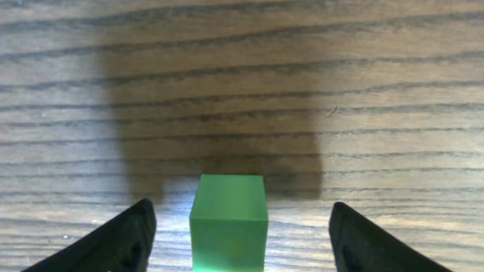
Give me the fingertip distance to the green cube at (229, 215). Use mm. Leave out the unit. 17
